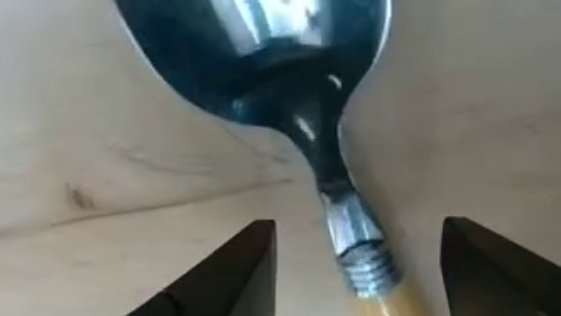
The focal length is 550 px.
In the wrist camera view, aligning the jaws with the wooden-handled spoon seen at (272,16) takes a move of 1.8cm to the left and 4.5cm up.
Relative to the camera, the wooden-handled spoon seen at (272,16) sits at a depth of 9.6cm.
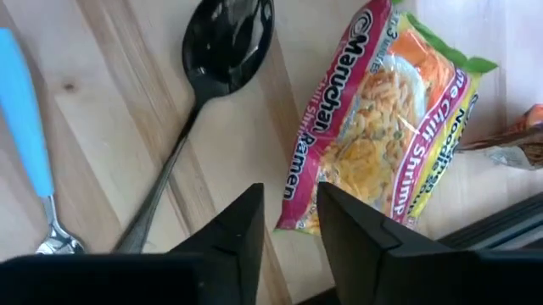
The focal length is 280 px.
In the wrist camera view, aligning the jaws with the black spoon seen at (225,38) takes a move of 3.6cm to the left and 6.0cm up.
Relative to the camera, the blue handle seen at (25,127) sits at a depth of 14.3cm.
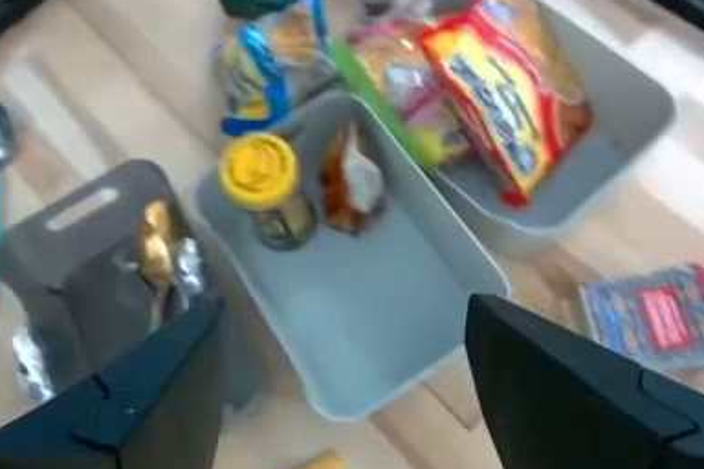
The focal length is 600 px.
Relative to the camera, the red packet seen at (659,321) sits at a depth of 36.4cm.
